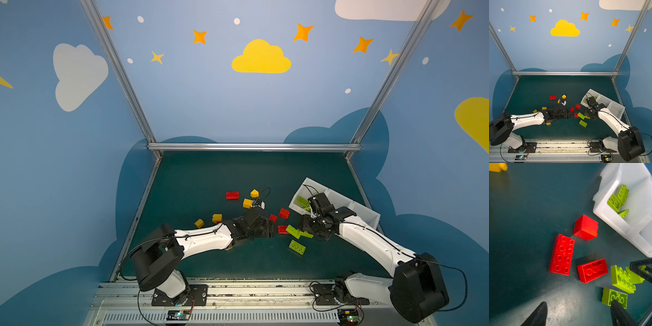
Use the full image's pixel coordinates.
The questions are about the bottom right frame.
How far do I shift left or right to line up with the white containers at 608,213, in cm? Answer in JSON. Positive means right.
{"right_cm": 7.0}
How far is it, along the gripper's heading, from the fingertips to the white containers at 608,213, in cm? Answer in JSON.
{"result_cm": 14.8}
